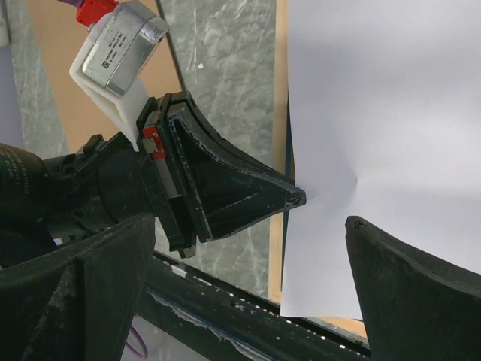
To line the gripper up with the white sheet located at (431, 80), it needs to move 13.2 centimetres right.
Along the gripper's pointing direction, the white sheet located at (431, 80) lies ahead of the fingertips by 13.0 centimetres.
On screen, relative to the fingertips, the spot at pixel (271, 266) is lower.
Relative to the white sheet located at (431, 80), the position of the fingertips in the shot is lower.
